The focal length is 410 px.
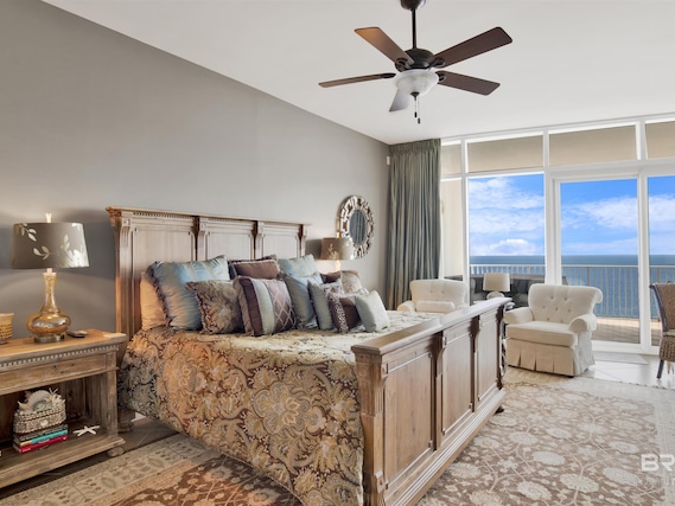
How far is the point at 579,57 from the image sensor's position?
338 cm

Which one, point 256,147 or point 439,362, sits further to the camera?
point 256,147

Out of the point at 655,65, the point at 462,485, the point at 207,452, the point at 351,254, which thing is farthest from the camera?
the point at 351,254

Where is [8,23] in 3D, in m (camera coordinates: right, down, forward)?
(-1.99, -1.40, 2.50)

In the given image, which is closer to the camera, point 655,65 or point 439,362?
point 439,362

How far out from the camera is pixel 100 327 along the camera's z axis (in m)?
2.88

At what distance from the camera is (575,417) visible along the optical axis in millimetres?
3153

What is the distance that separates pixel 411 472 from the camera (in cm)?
199

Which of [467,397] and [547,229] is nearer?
[467,397]

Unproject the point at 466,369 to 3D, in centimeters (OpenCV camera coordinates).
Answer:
(84, 76, 267)

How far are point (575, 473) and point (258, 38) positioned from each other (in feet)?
11.7

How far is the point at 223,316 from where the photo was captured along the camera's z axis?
2701mm

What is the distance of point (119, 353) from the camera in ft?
9.73

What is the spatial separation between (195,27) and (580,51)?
9.79 feet

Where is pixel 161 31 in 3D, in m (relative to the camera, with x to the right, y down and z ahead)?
(-1.27, -1.61, 2.99)

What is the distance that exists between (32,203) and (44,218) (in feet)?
0.37

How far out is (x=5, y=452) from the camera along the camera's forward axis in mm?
2303

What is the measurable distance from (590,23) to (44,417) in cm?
435

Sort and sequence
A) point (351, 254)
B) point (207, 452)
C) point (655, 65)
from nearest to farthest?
point (207, 452) → point (655, 65) → point (351, 254)

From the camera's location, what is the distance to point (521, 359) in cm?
448

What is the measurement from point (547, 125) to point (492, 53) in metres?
2.52

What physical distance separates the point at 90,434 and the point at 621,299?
6070 millimetres

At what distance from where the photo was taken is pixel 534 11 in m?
2.73
